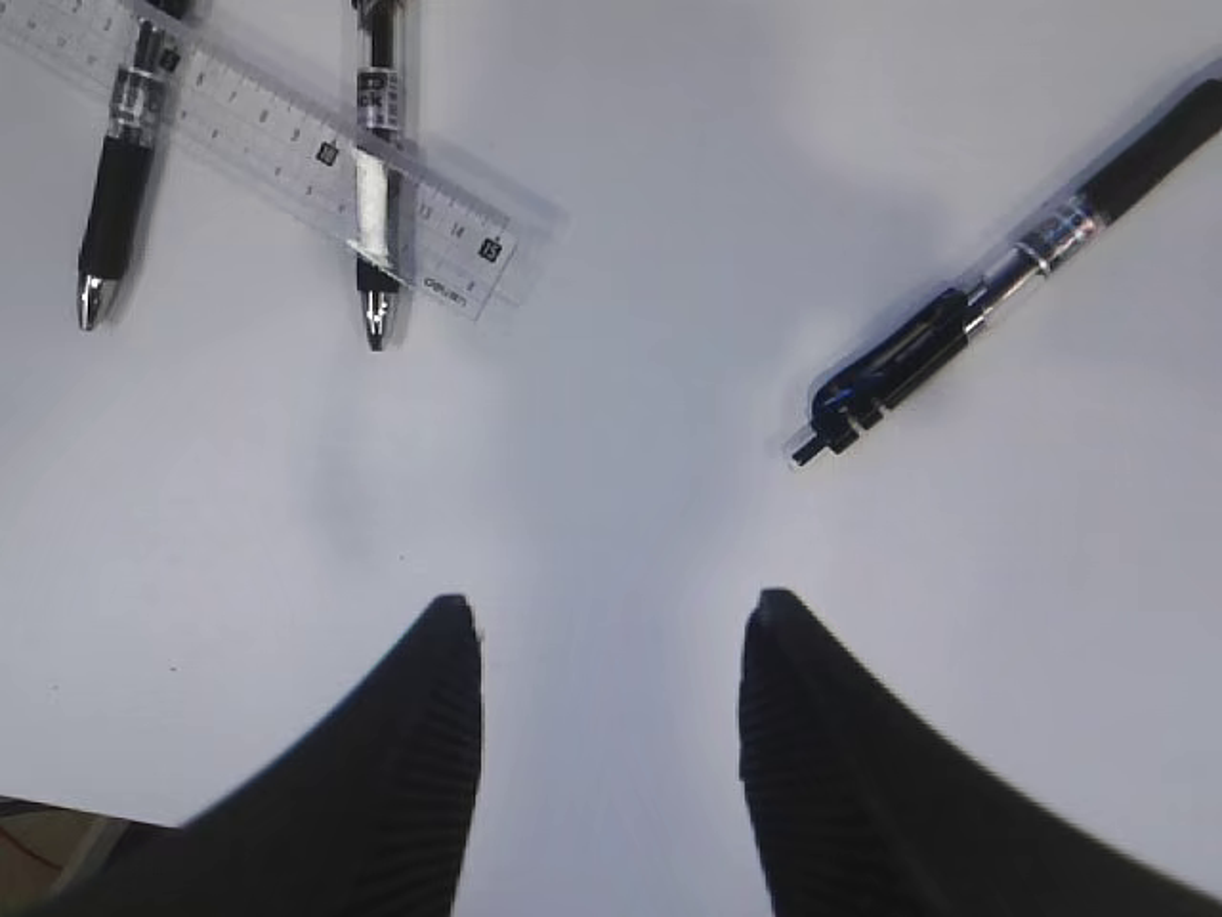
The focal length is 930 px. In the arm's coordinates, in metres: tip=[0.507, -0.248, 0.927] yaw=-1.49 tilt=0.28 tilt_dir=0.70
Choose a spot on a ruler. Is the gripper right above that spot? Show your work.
Ruler: at (289, 144)
Spot straight below the gripper: (679, 420)
Error right in the image ≈ -0.103 m
Error up in the image ≈ 0.072 m
Image right, in the arm's axes = (cos(yaw), sin(yaw)) = (cos(-1.49), sin(-1.49)) = (0.081, -0.997)
Image up, in the arm's axes = (-sin(yaw), cos(yaw)) = (0.997, 0.081)
Move = error right × image right + error up × image up = -0.103 × (0.081, -0.997) + 0.072 × (0.997, 0.081) = (0.063, 0.109) m
Goal = tip + move = (0.507, -0.248) + (0.063, 0.109) = (0.570, -0.139) m
Distance to move = √(0.063² + 0.109²) = 0.126 m
Lined up (within 0.02 m)? 0.126 ≥ 0.02, so no
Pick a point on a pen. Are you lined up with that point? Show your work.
Pen: at (1012, 268)
Spot straight below the gripper: (679, 420)
Error right in the image ≈ 0.081 m
Error up in the image ≈ 0.042 m
Image right, in the arm's axes = (cos(yaw), sin(yaw)) = (cos(-1.49), sin(-1.49)) = (0.081, -0.997)
Image up, in the arm's axes = (-sin(yaw), cos(yaw)) = (0.997, 0.081)
Move = error right × image right + error up × image up = 0.081 × (0.081, -0.997) + 0.042 × (0.997, 0.081) = (0.048, -0.077) m
Goal = tip + move = (0.507, -0.248) + (0.048, -0.077) = (0.555, -0.325) m
Distance to move = √(0.048² + (-0.077)²) = 0.091 m
Lined up (within 0.02 m)? 0.091 ≥ 0.02, so no
